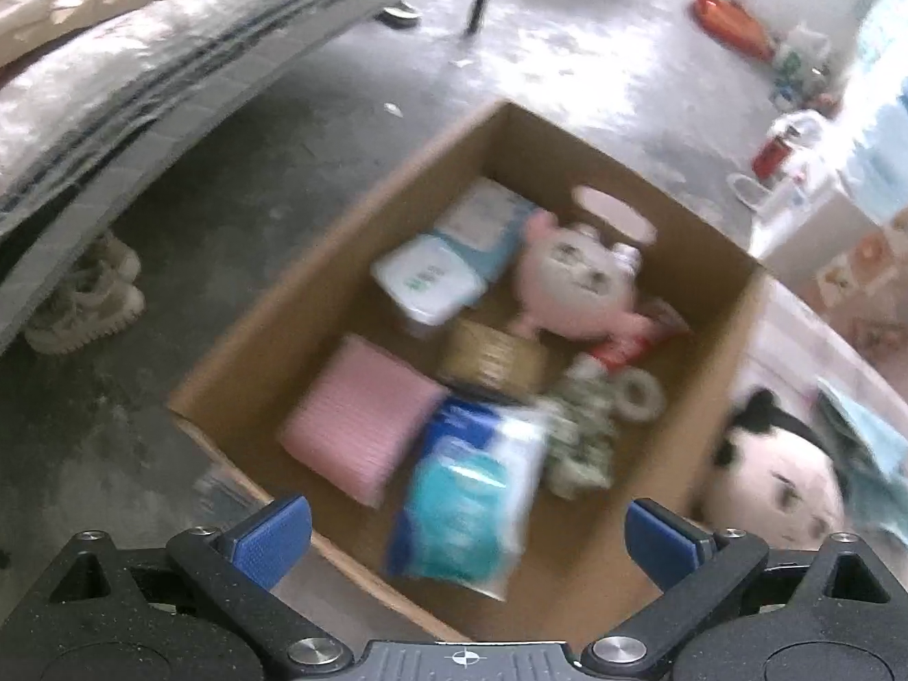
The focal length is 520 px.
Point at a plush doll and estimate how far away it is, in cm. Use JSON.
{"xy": [575, 287], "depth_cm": 38.1}
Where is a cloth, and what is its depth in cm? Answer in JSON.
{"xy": [871, 454], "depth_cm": 40.5}
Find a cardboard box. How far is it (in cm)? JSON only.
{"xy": [575, 599], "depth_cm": 32.2}
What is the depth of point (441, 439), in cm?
34.3
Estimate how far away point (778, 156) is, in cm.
114.0
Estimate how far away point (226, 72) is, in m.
0.579
